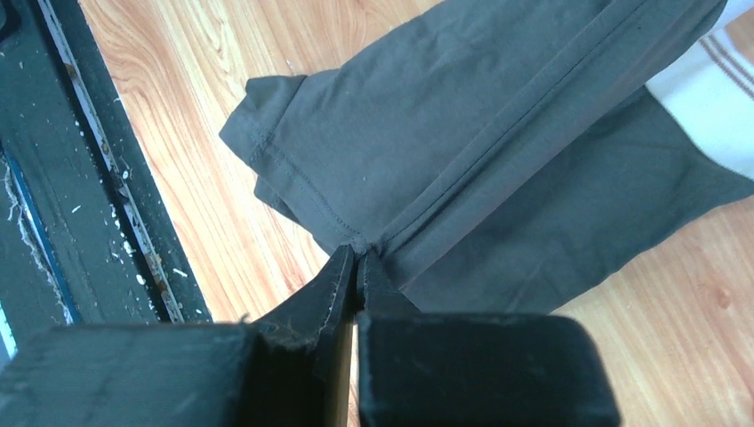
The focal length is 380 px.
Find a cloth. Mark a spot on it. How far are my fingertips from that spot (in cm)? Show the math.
Where the fingertips would meet: pixel (357, 257), depth ≈ 14.9 cm
Cloth: pixel (438, 124), depth ≈ 19.2 cm
Ahead = object depth − fingertip depth = 19.2 − 14.9 = 4.3 cm
Right of the fingertips ≈ 3.9 cm
Down from the fingertips ≈ -6.1 cm
Straight-line distance = √(ahead² + right² + down²) = √(4.3² + 3.9² + (-6.1)²) = 8.4 cm
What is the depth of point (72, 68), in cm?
27.2
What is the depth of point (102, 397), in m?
0.030
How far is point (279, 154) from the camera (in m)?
0.209
